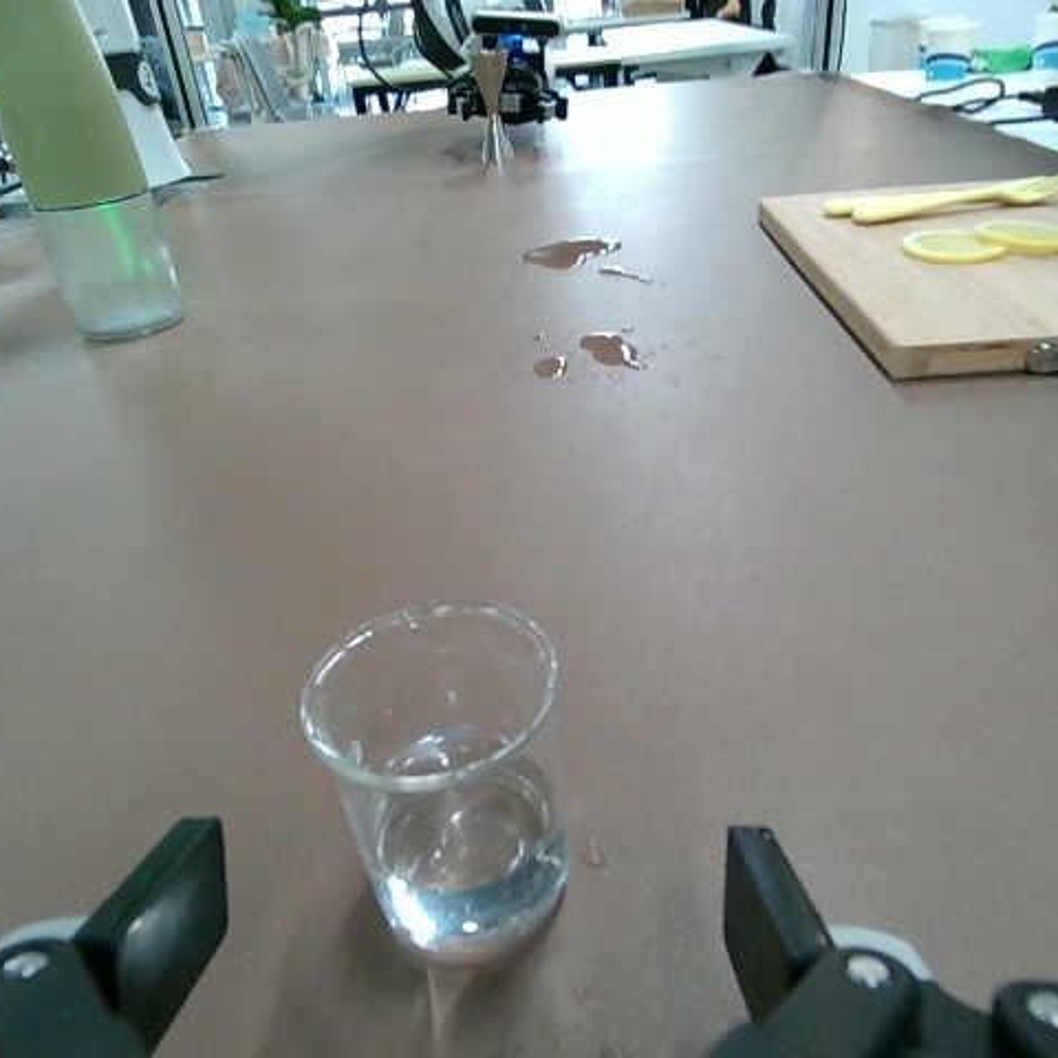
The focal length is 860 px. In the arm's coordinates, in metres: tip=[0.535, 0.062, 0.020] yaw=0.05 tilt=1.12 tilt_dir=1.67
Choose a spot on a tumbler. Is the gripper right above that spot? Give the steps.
Tumbler: pixel (441, 779)
Going straight down, the gripper lands at: (498, 921)
Gap right in the image ≈ -0.010 m
Gap up in the image ≈ 0.020 m
Image right, in the arm's axes = (cos(yaw), sin(yaw)) = (cos(0.05), sin(0.05)) = (0.999, 0.050)
Image up, in the arm's axes = (-sin(yaw), cos(yaw)) = (-0.050, 0.999)
Move = gap right · image right + gap up · image up = -0.010 · (0.999, 0.050) + 0.020 · (-0.050, 0.999) = (-0.011, 0.019) m
Goal = tip + move = (0.535, 0.062) + (-0.011, 0.019) = (0.524, 0.081) m
Length of the move = √((-0.011)² + 0.019²) = 0.022 m
Lined up (within 0.02 m)? 0.022 ≥ 0.02, so no
